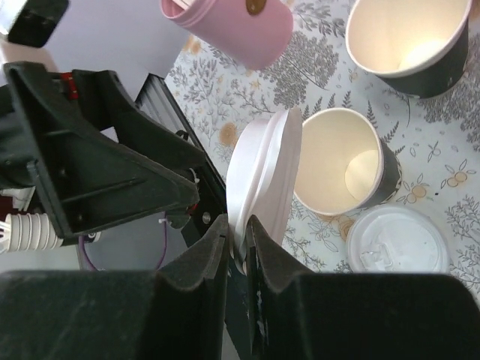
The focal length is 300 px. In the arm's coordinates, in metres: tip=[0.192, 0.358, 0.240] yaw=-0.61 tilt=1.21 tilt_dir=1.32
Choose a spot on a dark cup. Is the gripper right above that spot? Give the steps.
Dark cup: pixel (410, 43)
Where the gripper would land: (381, 230)
Offset right in the image ≈ 0.049 m
Offset up in the image ≈ 0.190 m
Image right, in the arm's axes = (cos(yaw), sin(yaw)) = (cos(-0.61), sin(-0.61)) = (0.820, -0.573)
Image up, in the arm's axes = (-sin(yaw), cos(yaw)) = (0.573, 0.820)
Move = offset right * image right + offset up * image up = 0.049 * (0.820, -0.573) + 0.190 * (0.573, 0.820) = (0.149, 0.128) m
Target = tip + move = (0.192, 0.358) + (0.149, 0.128) = (0.341, 0.486) m
Distance to move = sqrt(0.149^2 + 0.128^2) = 0.196 m
Lined up (within 0.02 m)? 0.196 >= 0.02, so no
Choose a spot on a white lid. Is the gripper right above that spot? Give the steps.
White lid: pixel (392, 239)
Where the gripper would land: (381, 230)
Offset right in the image ≈ 0.010 m
Offset up in the image ≈ -0.009 m
Image right, in the arm's axes = (cos(yaw), sin(yaw)) = (cos(-0.61), sin(-0.61)) = (0.820, -0.573)
Image up, in the arm's axes = (-sin(yaw), cos(yaw)) = (0.573, 0.820)
Move = offset right * image right + offset up * image up = 0.010 * (0.820, -0.573) + (-0.009) * (0.573, 0.820) = (0.003, -0.013) m
Target = tip + move = (0.192, 0.358) + (0.003, -0.013) = (0.195, 0.345) m
Distance to move = sqrt(0.003^2 + (-0.013)^2) = 0.013 m
Lined up (within 0.02 m)? 0.013 < 0.02, so yes
